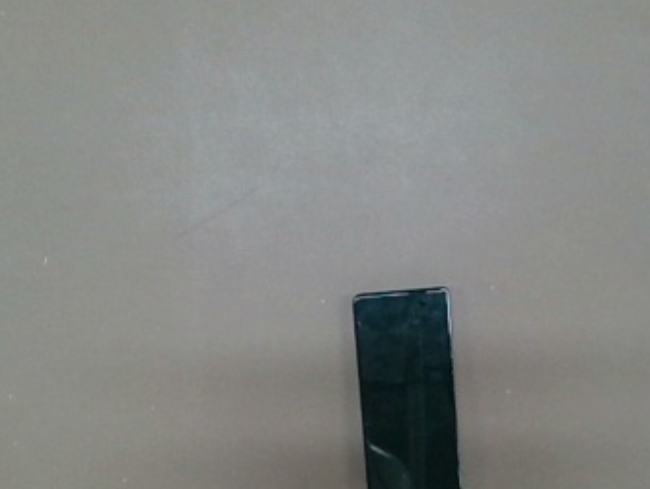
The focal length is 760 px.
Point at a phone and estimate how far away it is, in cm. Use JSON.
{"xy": [401, 326], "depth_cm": 56.8}
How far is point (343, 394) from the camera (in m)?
0.578
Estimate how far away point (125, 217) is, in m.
0.568
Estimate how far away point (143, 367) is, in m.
0.583
